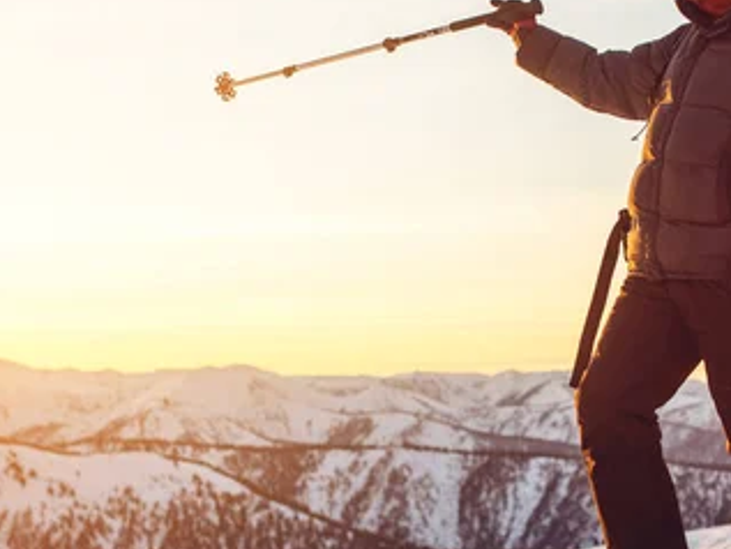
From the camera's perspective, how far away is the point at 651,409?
24.5ft

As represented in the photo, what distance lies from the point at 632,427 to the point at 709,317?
0.94 m

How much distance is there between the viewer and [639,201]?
287 inches

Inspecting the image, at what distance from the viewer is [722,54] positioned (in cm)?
707

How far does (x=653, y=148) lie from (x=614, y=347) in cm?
128

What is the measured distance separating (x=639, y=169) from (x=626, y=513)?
216cm

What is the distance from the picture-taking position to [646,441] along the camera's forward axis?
7.47m

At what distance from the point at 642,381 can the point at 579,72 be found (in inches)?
89.8

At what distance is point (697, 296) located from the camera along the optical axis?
23.0ft

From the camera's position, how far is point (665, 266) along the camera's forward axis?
7103mm

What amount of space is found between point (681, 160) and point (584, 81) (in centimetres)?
152

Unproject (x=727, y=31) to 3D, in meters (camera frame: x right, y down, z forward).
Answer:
(2.21, -1.48, 7.13)

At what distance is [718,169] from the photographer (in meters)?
6.85

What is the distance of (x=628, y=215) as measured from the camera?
7660mm

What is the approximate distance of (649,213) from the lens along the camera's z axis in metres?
7.22

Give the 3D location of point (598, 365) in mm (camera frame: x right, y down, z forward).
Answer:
(1496, 585, 7610)

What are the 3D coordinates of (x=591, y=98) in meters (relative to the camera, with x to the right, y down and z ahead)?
(1.58, -1.23, 8.28)

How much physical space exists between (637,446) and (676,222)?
57.4 inches
